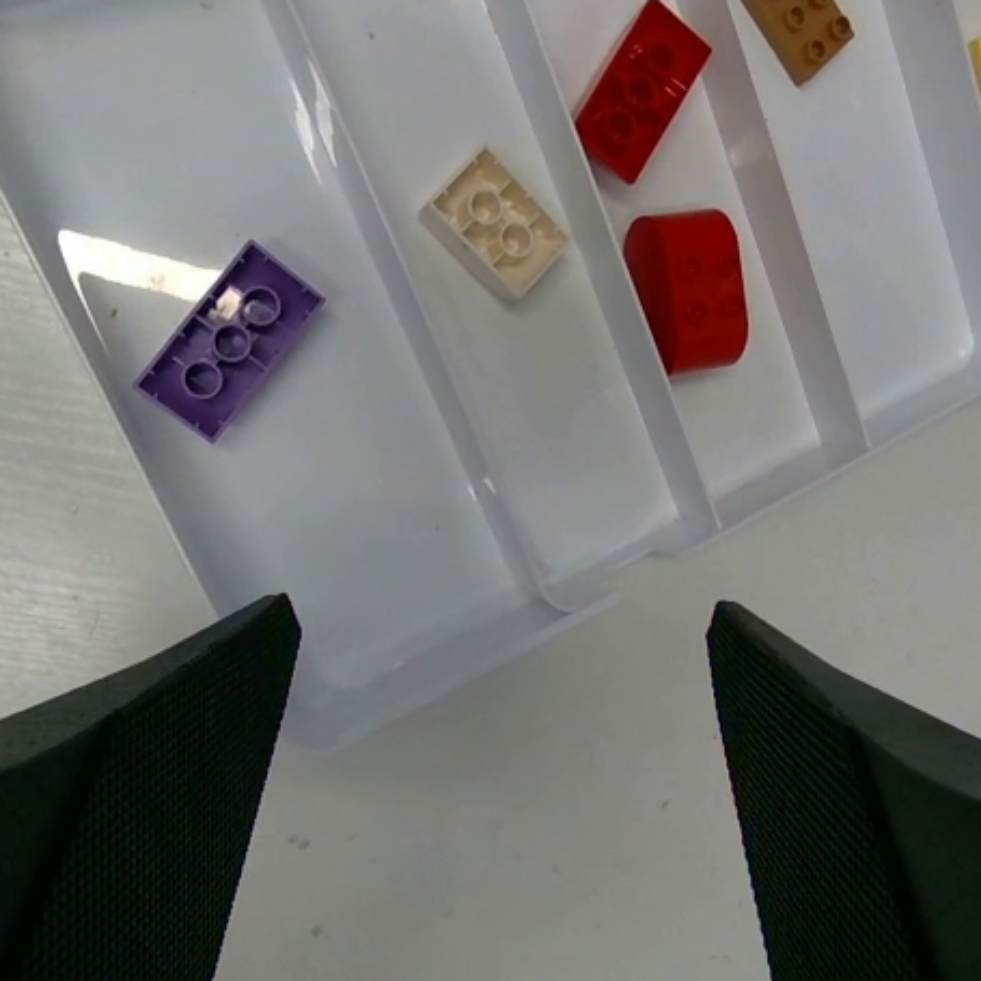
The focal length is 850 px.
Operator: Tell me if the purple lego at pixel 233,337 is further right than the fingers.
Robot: No
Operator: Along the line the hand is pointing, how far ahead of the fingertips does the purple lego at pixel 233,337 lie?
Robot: 14.7 centimetres
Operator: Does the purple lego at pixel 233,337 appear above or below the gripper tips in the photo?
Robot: Above
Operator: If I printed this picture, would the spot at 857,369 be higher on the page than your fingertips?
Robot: Yes
